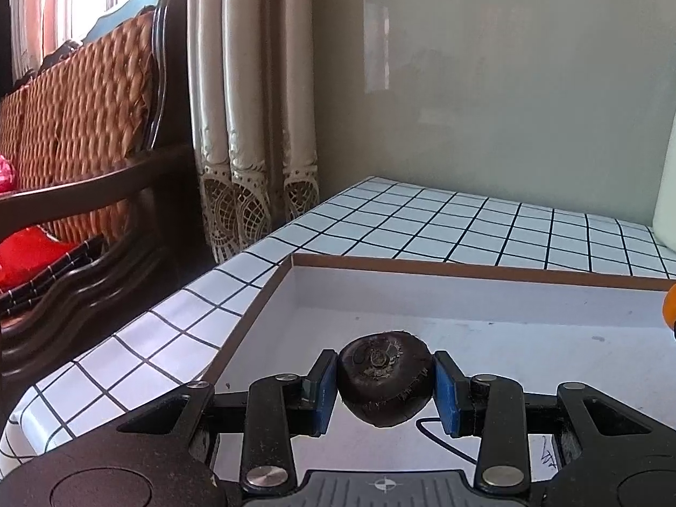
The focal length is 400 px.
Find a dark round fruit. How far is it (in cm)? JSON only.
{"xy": [384, 376], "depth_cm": 12.8}
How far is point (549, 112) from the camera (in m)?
0.50
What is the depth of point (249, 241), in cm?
60.6
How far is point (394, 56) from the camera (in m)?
0.55
